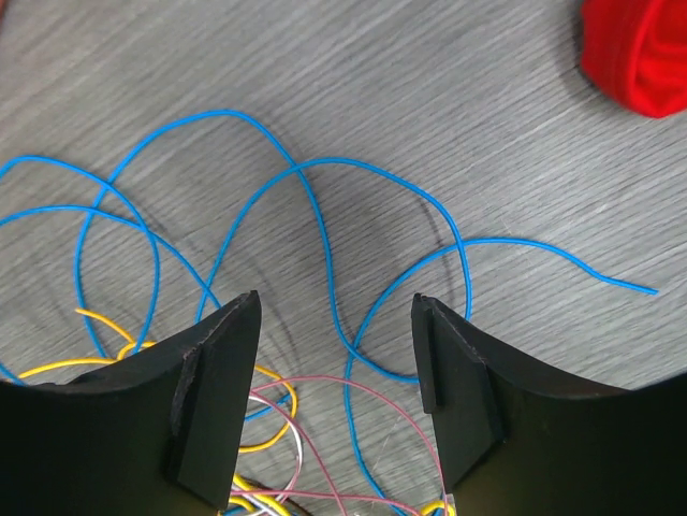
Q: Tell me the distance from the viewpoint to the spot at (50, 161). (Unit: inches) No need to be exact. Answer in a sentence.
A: The spot at (50, 161) sits about 7 inches away.
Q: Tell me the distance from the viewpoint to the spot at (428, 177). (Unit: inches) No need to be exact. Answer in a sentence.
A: The spot at (428, 177) sits about 7 inches away.
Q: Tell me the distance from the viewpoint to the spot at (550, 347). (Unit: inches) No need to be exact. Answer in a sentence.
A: The spot at (550, 347) sits about 7 inches away.
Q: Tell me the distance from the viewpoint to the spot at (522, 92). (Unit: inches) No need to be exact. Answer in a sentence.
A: The spot at (522, 92) sits about 6 inches away.
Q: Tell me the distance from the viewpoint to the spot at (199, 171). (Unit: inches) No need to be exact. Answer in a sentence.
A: The spot at (199, 171) sits about 7 inches away.
